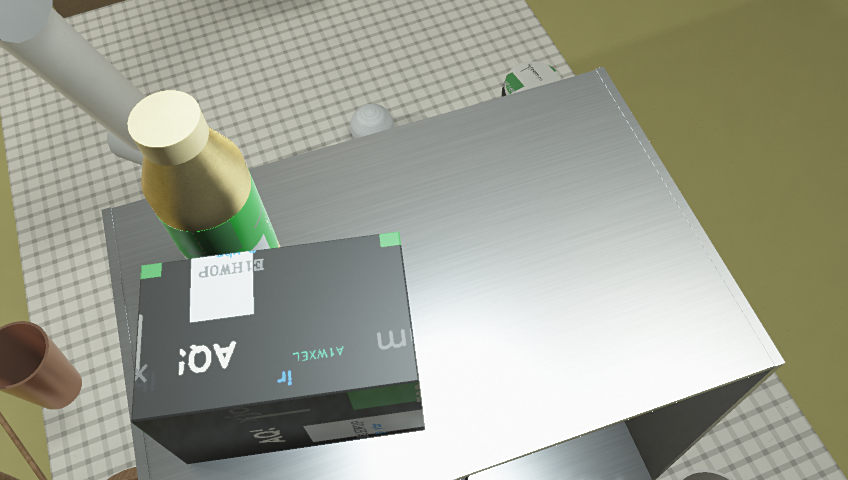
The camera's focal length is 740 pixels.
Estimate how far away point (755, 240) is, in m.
2.050
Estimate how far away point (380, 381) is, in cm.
30.6
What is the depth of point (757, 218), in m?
2.085
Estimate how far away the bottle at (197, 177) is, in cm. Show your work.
Real size ≈ 4.6 cm
Opposite edges: (146, 199), (243, 158)
Size in pixels = √((243 - 146)² + (199 - 158)²) = 105 px
Depth = focal length · real size / size in pixels = 740 · 4.6 / 105 = 32.4 cm
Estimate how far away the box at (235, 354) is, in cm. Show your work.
Real size ≈ 11.8 cm
Opposite edges: (135, 368), (412, 332)
Size in pixels = √((412 - 135)² + (368 - 332)²) = 279 px
Depth = focal length · real size / size in pixels = 740 · 11.8 / 279 = 31.3 cm
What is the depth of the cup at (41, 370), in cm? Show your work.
Real size ≈ 8.7 cm
Opposite edges: (41, 327), (41, 405)
Size in pixels = 405 - 327 = 78 px
Depth = focal length · real size / size in pixels = 740 · 8.7 / 78 = 82.5 cm
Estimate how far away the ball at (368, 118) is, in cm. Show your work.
Real size ≈ 6.2 cm
Opposite edges: (350, 124), (390, 113)
Size in pixels = √((390 - 350)² + (124 - 113)²) = 41 px
Depth = focal length · real size / size in pixels = 740 · 6.2 / 41 = 111.9 cm
